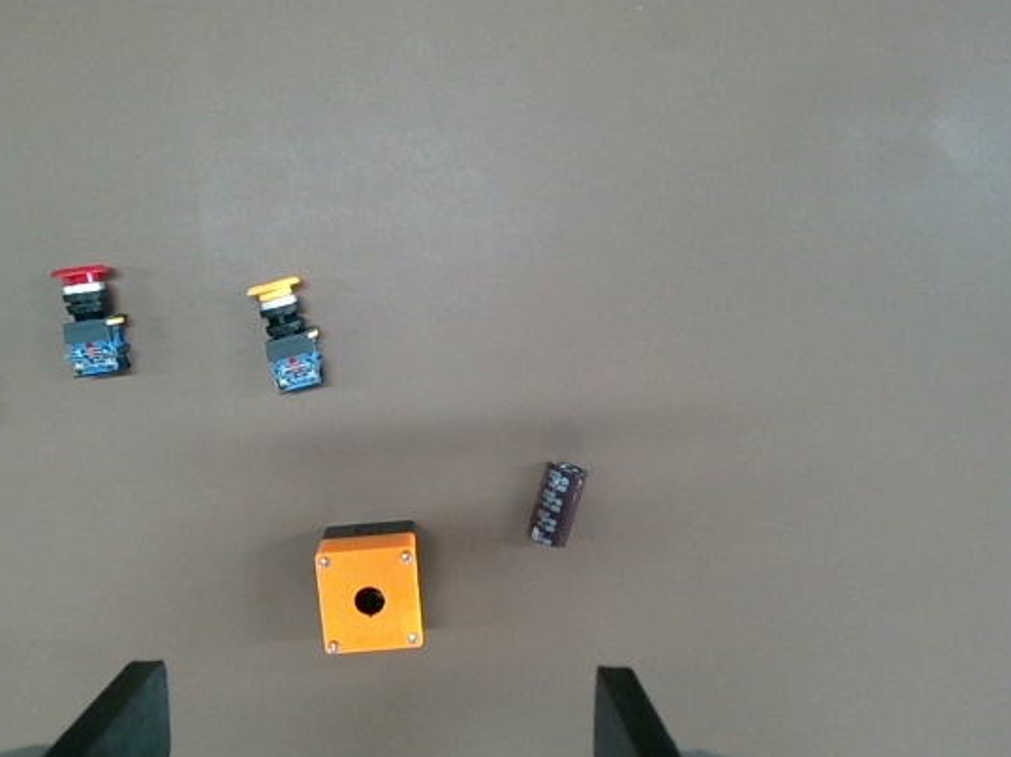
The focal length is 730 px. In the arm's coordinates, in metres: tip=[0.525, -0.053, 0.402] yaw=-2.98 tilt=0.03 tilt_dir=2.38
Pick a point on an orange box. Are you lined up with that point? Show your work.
Orange box: pixel (371, 588)
Going straight down, the gripper lands at: (406, 422)
Error right in the picture ≈ -0.028 m
Error up in the picture ≈ -0.116 m
Picture right, in the arm's axes = (cos(yaw), sin(yaw)) = (cos(-2.98), sin(-2.98)) = (-0.987, -0.161)
Picture up, in the arm's axes = (-sin(yaw), cos(yaw)) = (0.161, -0.987)
Move = error right × picture right + error up × picture up = -0.028 × (-0.987, -0.161) + (-0.116) × (0.161, -0.987) = (0.009, 0.119) m
Target = tip + move = (0.525, -0.053) + (0.009, 0.119) = (0.534, 0.066) m
Distance to move = √(0.009² + 0.119²) = 0.119 m
Lined up (within 0.02 m)? 0.119 ≥ 0.02, so no
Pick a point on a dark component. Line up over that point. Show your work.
Dark component: pixel (559, 504)
Going straight down, the gripper lands at: (406, 422)
Error right in the picture ≈ 0.114 m
Error up in the picture ≈ -0.061 m
Picture right, in the arm's axes = (cos(yaw), sin(yaw)) = (cos(-2.98), sin(-2.98)) = (-0.987, -0.161)
Picture up, in the arm's axes = (-sin(yaw), cos(yaw)) = (0.161, -0.987)
Move = error right × picture right + error up × picture up = 0.114 × (-0.987, -0.161) + (-0.061) × (0.161, -0.987) = (-0.122, 0.042) m
Target = tip + move = (0.525, -0.053) + (-0.122, 0.042) = (0.403, -0.011) m
Distance to move = √((-0.122)² + 0.042²) = 0.129 m
Lined up to begin with (within 0.02 m)? 0.129 ≥ 0.02, so no
